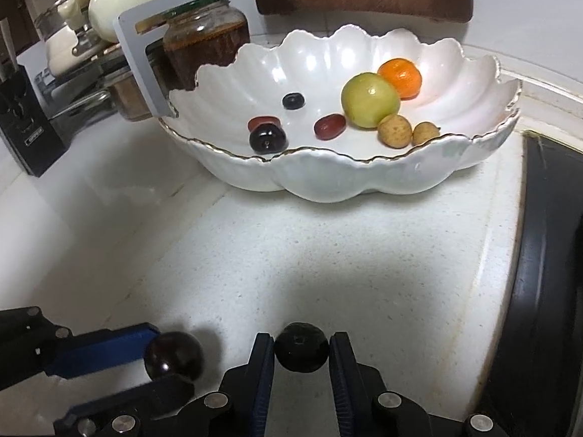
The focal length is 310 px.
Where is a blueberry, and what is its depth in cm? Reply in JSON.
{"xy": [267, 138], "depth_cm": 22.7}
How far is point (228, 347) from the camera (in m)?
0.15
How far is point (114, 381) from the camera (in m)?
0.15
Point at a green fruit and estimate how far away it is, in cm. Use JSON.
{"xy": [370, 97], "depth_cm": 21.0}
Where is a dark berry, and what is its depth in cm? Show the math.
Pixel: (300, 346)
Edges: (301, 322), (301, 371)
Apparent span = 371 - 322 = 49 px
True span: about 2.0 cm
Depth = focal length * true span / apparent span = 310 * 2.0 / 49 = 12.7 cm
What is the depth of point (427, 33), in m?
0.26
